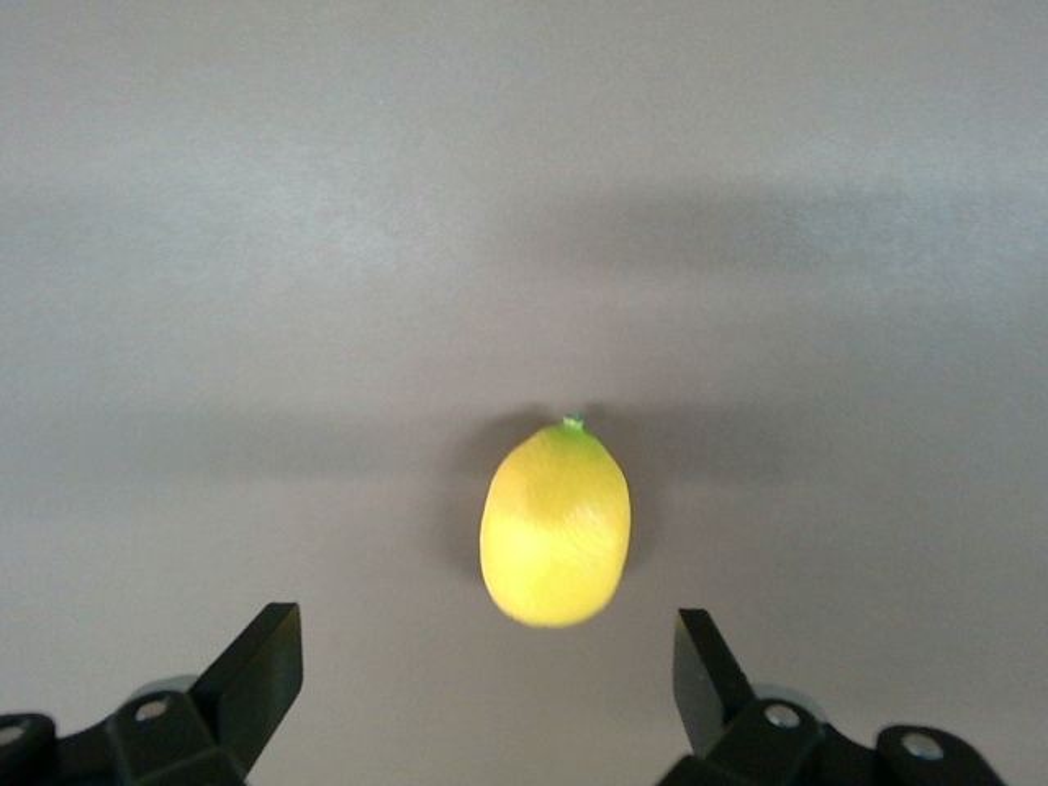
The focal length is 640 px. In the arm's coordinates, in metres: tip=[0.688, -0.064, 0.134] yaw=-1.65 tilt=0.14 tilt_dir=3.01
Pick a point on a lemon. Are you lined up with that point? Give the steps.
Lemon: pixel (554, 524)
Where the gripper would land: (505, 502)
Error right in the image ≈ 0.019 m
Error up in the image ≈ -0.005 m
Image right, in the arm's axes = (cos(yaw), sin(yaw)) = (cos(-1.65), sin(-1.65)) = (-0.079, -0.997)
Image up, in the arm's axes = (-sin(yaw), cos(yaw)) = (0.997, -0.079)
Move = error right · image right + error up · image up = 0.019 · (-0.079, -0.997) + (-0.005) · (0.997, -0.079) = (-0.006, -0.019) m
New position = tip + move = (0.688, -0.064) + (-0.006, -0.019) = (0.682, -0.083) m
Distance to move = √((-0.006)² + (-0.019)²) = 0.01992 m
Lined up (within 0.02 m)? 0.01992 < 0.02, so yes
